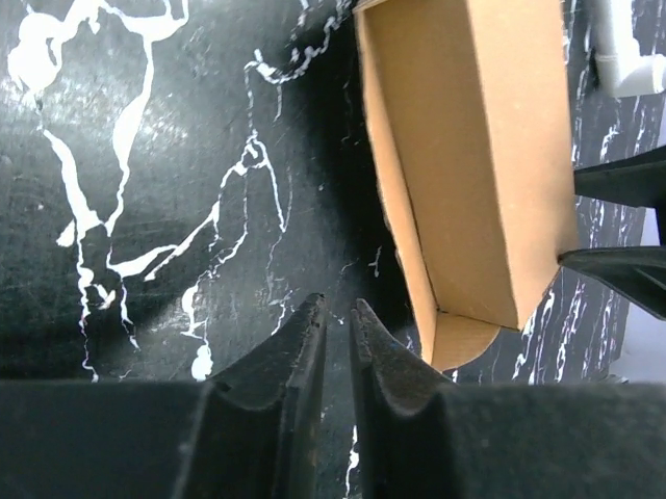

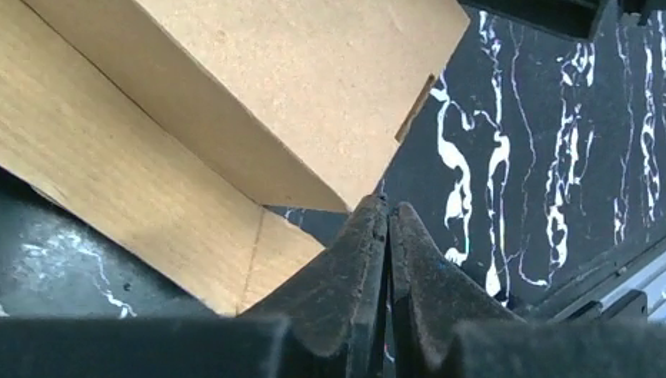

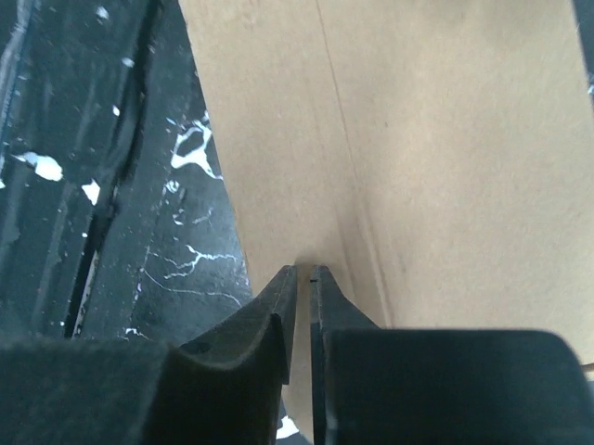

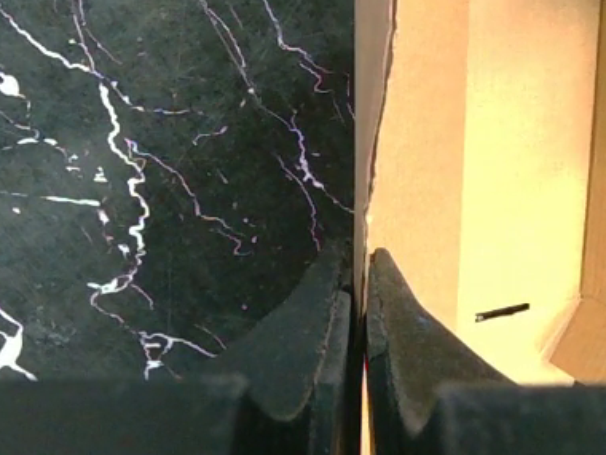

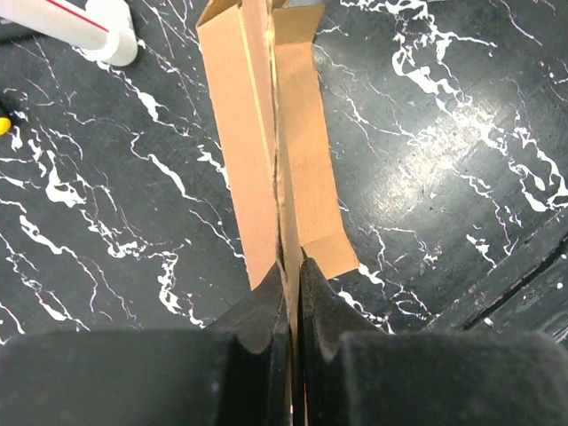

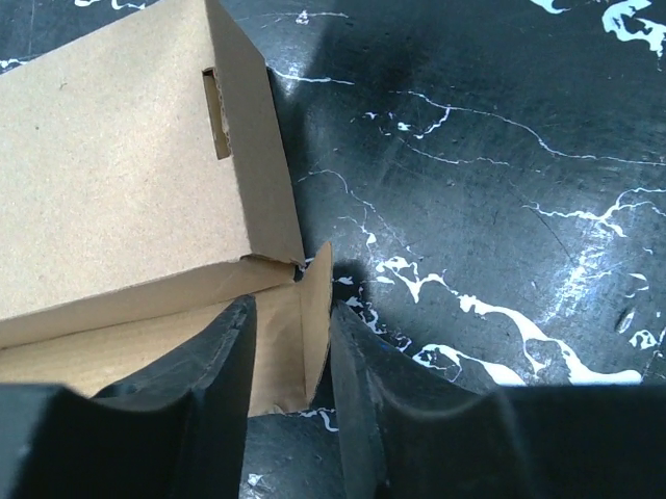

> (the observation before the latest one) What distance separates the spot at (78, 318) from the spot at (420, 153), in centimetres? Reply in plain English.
Close to 38.5 cm.
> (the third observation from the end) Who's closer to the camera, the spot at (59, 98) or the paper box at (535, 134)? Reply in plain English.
That's the spot at (59, 98).
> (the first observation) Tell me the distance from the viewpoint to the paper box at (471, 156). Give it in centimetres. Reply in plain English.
Depth: 20.1 cm.
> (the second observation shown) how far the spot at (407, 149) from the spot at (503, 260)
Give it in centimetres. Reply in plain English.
Roughly 11.2 cm in a straight line.
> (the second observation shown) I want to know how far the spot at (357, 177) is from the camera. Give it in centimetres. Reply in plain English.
It's about 20.5 cm away.
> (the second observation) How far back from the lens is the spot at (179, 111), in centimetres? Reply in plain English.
Somewhere near 19.4 cm.
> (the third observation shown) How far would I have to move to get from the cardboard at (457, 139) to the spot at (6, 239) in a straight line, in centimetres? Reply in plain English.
Approximately 25.0 cm.
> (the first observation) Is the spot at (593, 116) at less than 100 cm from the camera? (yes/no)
Yes.
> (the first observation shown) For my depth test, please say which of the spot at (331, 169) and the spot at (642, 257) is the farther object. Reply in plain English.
Looks like the spot at (642, 257).
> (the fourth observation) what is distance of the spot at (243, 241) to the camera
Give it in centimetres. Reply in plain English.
I'd say 27.6 cm.
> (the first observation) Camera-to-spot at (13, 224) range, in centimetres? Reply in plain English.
The camera is 12.2 cm from the spot at (13, 224).
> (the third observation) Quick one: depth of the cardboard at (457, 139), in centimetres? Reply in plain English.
Roughly 14.4 cm from the viewpoint.
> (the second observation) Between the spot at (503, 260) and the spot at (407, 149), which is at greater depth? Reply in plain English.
I'd go with the spot at (503, 260).
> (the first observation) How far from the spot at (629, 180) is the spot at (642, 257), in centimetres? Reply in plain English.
About 5.8 cm.
